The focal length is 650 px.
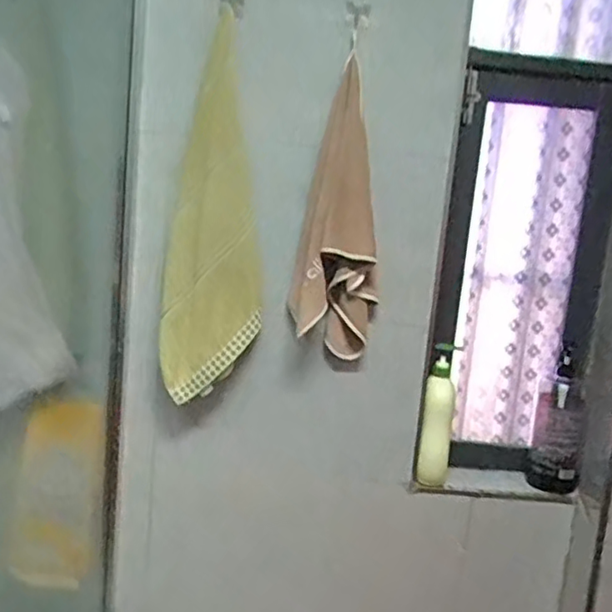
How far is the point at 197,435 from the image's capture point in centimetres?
122.1

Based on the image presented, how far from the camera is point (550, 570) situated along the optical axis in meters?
1.259

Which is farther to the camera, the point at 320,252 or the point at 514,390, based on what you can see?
the point at 514,390

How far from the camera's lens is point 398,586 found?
52.65 inches

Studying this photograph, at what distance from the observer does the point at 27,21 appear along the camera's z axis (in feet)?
3.349

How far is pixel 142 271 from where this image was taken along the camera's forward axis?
1114 mm

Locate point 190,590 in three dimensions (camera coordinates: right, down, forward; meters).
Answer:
(-0.232, 0.572, 1.301)

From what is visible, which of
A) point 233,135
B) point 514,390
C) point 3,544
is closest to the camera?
point 233,135

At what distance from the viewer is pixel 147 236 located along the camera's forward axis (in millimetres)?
1096

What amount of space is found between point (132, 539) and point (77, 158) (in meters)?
0.710

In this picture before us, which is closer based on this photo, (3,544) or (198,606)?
(3,544)

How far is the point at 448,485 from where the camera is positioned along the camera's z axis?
4.034 ft

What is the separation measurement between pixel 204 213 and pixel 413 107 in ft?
1.290

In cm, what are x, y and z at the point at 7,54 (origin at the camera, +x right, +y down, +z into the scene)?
(-47.6, -40.1, 103.3)

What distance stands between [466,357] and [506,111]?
0.457m

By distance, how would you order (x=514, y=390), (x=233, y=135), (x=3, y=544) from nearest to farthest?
(x=233, y=135)
(x=3, y=544)
(x=514, y=390)

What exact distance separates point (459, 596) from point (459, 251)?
707mm

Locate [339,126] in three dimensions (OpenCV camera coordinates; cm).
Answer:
(5.2, -27.9, 100.4)

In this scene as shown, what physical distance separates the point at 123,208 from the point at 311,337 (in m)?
0.386

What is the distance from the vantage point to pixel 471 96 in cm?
110.9

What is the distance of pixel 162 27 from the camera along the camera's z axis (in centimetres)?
104.8

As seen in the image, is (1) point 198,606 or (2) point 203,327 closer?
(2) point 203,327

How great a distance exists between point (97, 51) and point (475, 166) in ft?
2.174
